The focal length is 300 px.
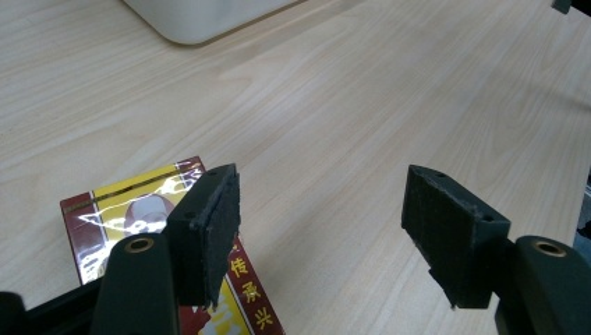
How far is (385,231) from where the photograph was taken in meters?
0.176

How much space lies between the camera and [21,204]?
0.141m

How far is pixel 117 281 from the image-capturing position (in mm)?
57

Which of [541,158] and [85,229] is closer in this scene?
[85,229]

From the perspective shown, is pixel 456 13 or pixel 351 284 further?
pixel 456 13

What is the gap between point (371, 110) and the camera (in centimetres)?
22.3

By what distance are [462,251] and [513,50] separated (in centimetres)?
33.7

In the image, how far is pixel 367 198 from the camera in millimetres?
184

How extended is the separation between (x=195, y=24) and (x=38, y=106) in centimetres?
10.3

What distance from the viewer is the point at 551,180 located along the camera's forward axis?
227 mm

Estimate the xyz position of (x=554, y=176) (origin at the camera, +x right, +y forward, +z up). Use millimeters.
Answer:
(198, 230, -7)

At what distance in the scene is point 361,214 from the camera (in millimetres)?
179

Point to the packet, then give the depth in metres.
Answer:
(133, 210), 0.127 metres

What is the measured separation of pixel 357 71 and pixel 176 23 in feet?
0.446

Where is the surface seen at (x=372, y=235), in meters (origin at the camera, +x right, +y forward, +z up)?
(0.044, 0.173, -0.039)

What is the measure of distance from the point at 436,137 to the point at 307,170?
10.8 centimetres

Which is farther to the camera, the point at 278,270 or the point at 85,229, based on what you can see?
the point at 278,270

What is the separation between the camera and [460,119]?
0.787ft
